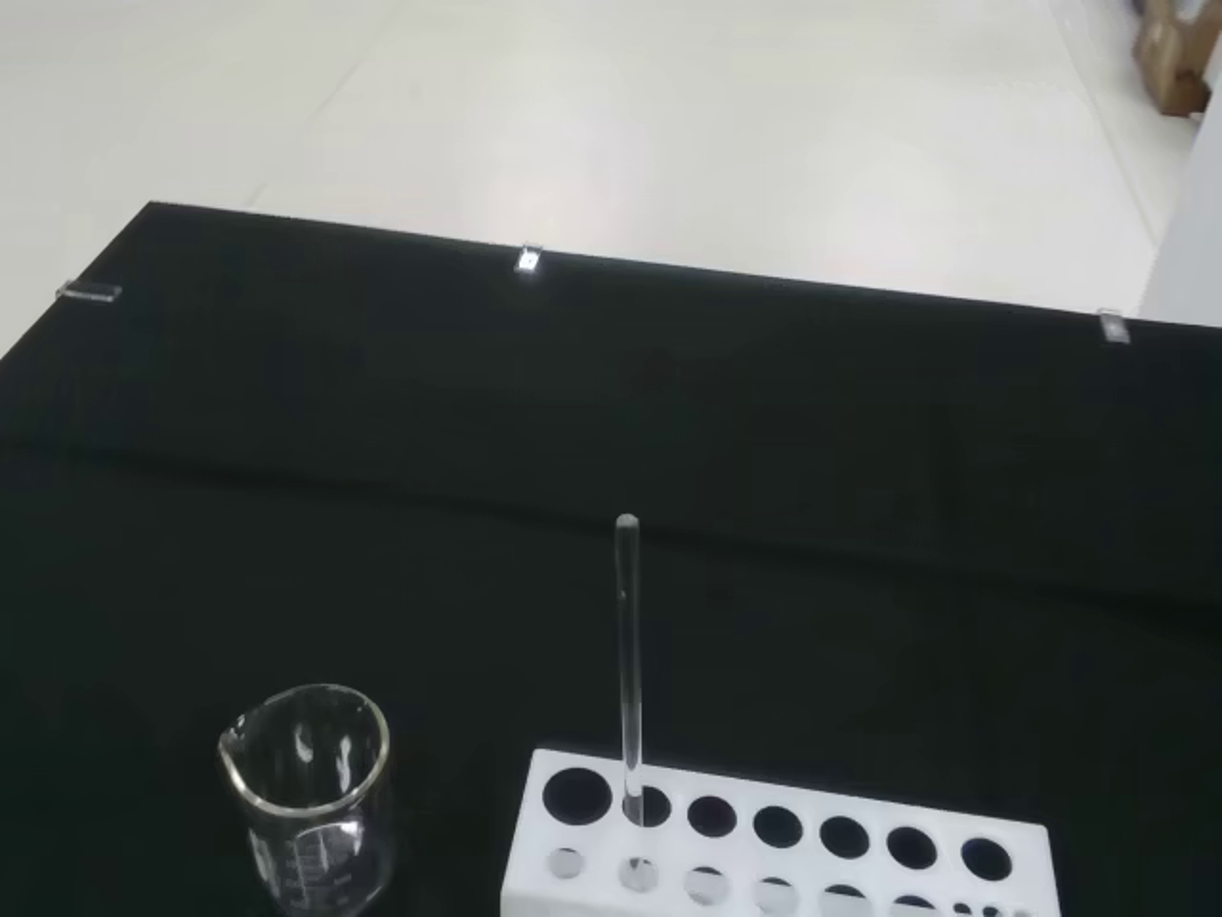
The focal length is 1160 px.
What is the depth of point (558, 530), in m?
0.75
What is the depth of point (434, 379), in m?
0.86
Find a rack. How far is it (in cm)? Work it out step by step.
Pixel: (776, 858)
Opposite edges: (514, 832), (1047, 832)
Size in pixels = 1047 - 514 = 533 px
Actual size ~ 23.1 cm
Depth = focal length * actual size / size in pixels = 1160 * 23.1 / 533 = 50.3 cm
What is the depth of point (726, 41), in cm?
303.4
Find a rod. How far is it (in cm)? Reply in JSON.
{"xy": [627, 658], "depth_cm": 45.6}
